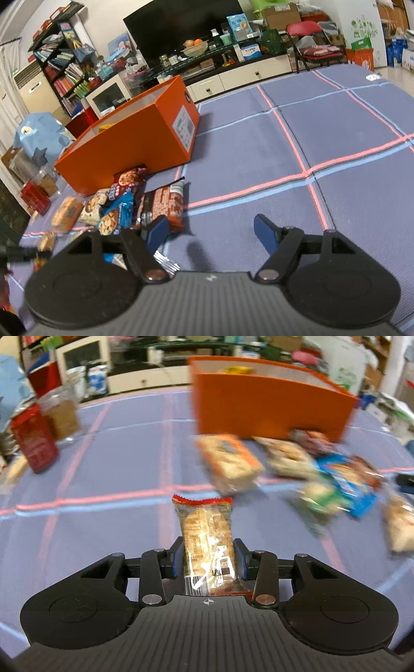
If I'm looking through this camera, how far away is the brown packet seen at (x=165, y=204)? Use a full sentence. Along the camera's viewing axis, the brown packet seen at (x=165, y=204) is 0.195 m out.
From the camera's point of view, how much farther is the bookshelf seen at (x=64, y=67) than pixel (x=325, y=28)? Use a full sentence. The bookshelf seen at (x=64, y=67) is farther from the camera than pixel (x=325, y=28) by 0.480 m.
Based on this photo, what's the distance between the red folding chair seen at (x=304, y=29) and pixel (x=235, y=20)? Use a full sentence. Taking depth into account, the red folding chair seen at (x=304, y=29) and pixel (x=235, y=20) are 0.526 m apart.
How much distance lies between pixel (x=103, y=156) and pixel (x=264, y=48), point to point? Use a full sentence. The Euclidean distance from pixel (x=103, y=156) to pixel (x=264, y=48) measures 1.397 m.
